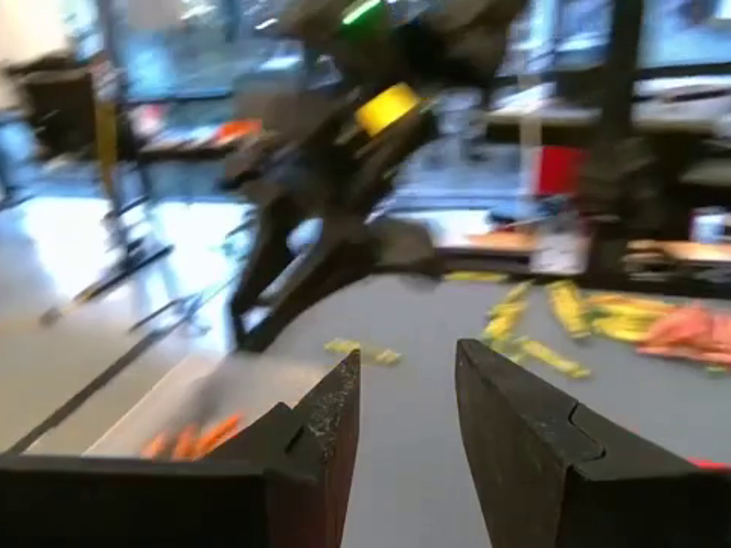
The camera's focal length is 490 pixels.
1. What is the true 3D distance from the spot at pixel (x=169, y=58) to the spot at pixel (x=90, y=352) (m)? Digits only.
2.30
2. Now find how far the spot at pixel (x=411, y=411) is from the spot at pixel (x=379, y=460). (in m) Digits only.
0.06
3. What distance separates the spot at pixel (x=90, y=372) from the camera (m)? Digits only.
2.01
